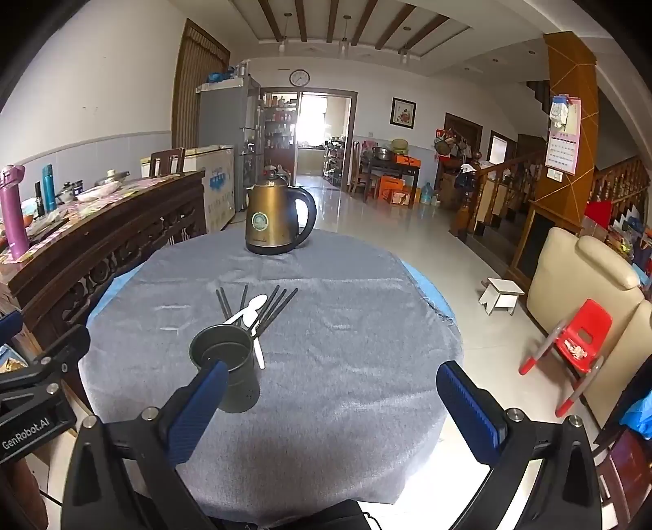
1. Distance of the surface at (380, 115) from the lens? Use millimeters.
3829 mm
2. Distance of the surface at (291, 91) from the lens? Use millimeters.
3506 mm
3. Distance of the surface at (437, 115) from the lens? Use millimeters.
3771 mm
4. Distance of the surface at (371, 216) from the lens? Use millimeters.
3303 mm
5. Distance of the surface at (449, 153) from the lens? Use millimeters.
4162 mm
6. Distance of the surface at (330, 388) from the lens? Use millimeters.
352 mm
